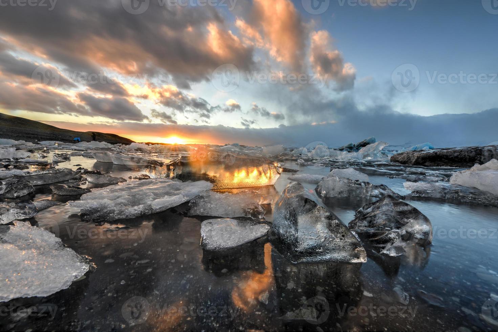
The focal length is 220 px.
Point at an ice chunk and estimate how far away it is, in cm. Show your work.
Pixel: (137, 199)
Edges: (70, 205), (211, 186)
Apparent size = √((211 - 70)² + (205 - 186)²) = 142 px
Physical size ≈ 100.0 cm
Distance from the camera = focal length · physical size / apparent size = 220 · 100.0 / 142 = 154.9 cm
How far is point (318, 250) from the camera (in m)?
0.98
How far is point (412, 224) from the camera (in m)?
1.13
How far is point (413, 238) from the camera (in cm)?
110.5
